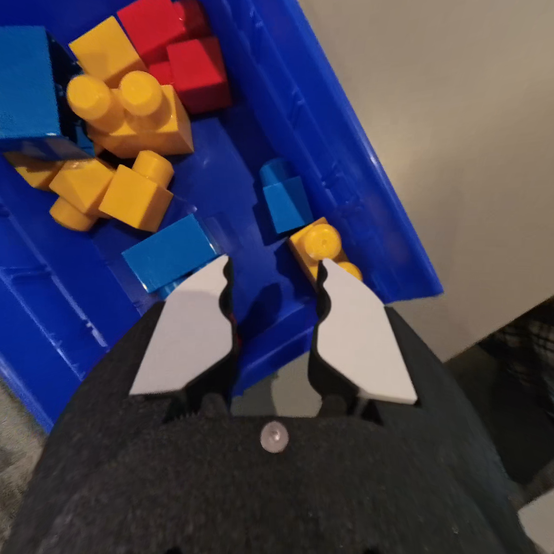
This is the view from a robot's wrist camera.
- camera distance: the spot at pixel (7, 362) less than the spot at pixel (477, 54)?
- yes
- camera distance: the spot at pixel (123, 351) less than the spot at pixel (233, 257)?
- yes
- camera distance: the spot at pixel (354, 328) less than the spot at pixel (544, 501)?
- yes
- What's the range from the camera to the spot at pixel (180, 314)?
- 8.5 cm
